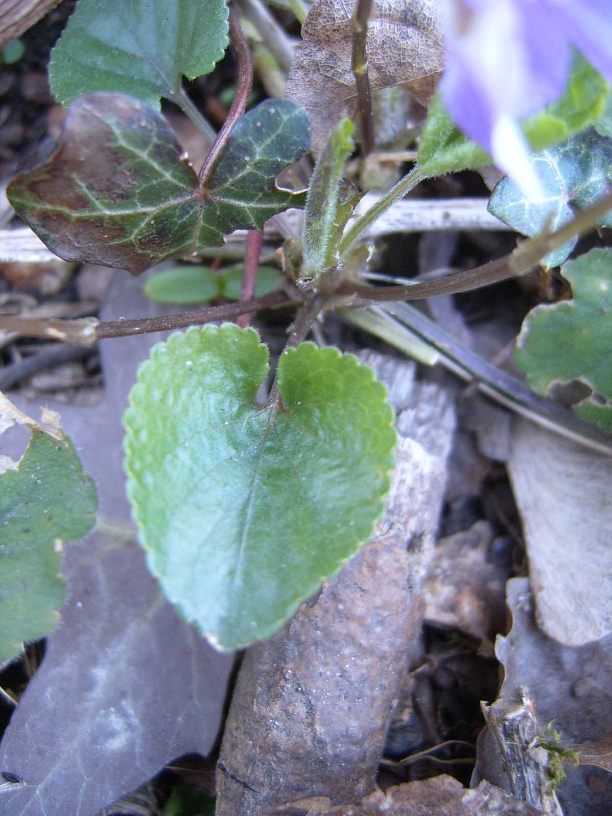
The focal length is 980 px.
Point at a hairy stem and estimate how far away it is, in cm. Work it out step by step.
Position in the image: (190, 317)
Endpoints: (96, 334), (295, 301)
Span in pixels = sqrt((295 - 96)^2 + (334 - 301)^2) = 202 px
Actual span: about 2.8 cm
Distance = focal length * actual span / span in pixels = 980 * 2.8 / 202 = 13.6 cm
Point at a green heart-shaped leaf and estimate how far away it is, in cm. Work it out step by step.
Position in the image: (251, 475)
Endpoints: (229, 646), (256, 333)
Span in pixels = sqrt((256 - 229)^2 + (646 - 333)^2) = 314 px
Actual span: about 3.8 cm
Distance = focal length * actual span / span in pixels = 980 * 3.8 / 314 = 11.9 cm
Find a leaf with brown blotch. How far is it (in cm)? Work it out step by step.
Position in the image: (154, 183)
Endpoints: (12, 203), (306, 149)
Span in pixels = sqrt((306 - 12)^2 + (203 - 149)^2) = 299 px
Actual span: about 3.8 cm
Distance = focal length * actual span / span in pixels = 980 * 3.8 / 299 = 12.5 cm
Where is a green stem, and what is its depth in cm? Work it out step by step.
Position in the image: (379, 209)
Endpoints: (340, 248), (419, 171)
Span in pixels = sqrt((419 - 340)^2 + (248 - 171)^2) = 110 px
Actual span: about 1.5 cm
Distance = focal length * actual span / span in pixels = 980 * 1.5 / 110 = 13.4 cm
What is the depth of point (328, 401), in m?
0.122
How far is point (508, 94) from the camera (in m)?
0.095
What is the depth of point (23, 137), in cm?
17.4
